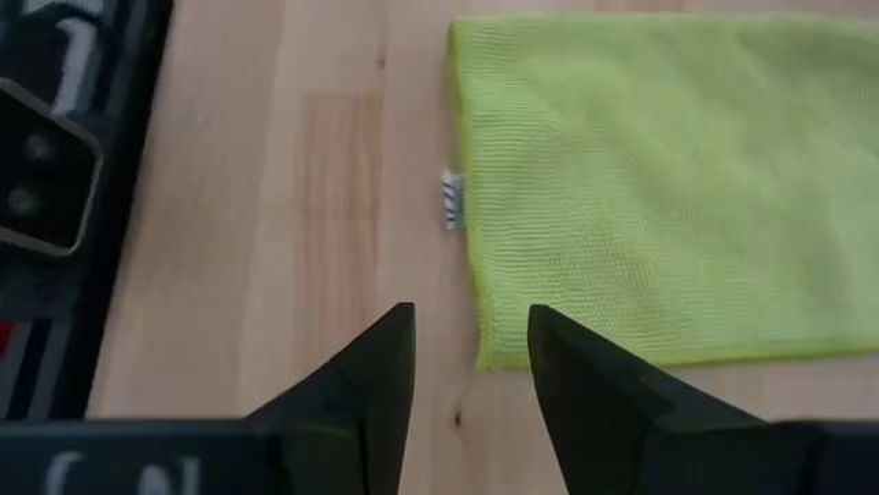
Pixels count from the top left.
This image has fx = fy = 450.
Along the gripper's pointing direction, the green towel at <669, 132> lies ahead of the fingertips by 10.1 cm.
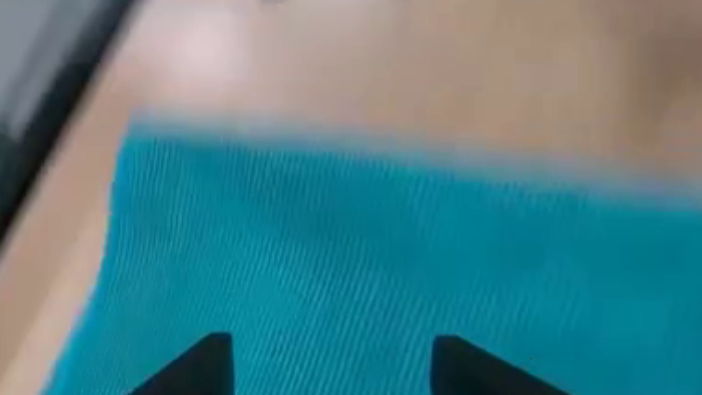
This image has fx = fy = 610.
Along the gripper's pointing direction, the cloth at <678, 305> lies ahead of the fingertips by 2.2 cm.
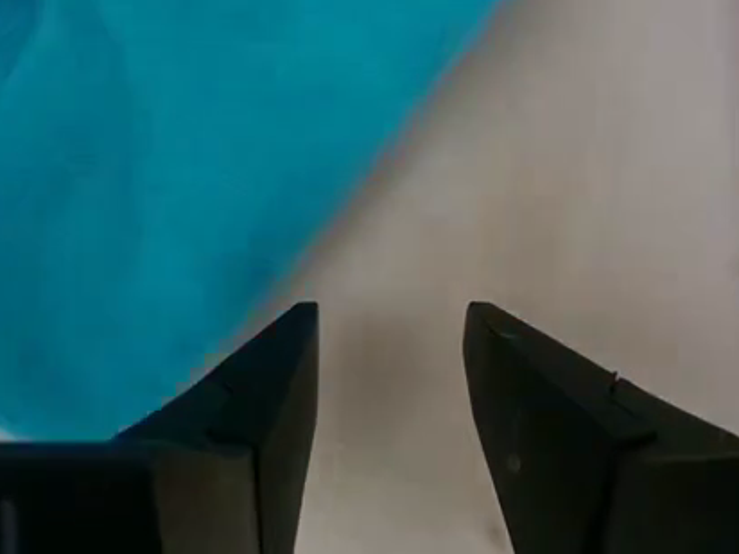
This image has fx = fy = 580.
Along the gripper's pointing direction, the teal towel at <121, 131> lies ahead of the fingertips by 3.1 cm.
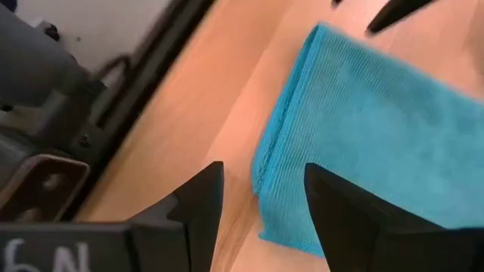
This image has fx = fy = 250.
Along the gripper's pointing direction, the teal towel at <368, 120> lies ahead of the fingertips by 7.5 cm.
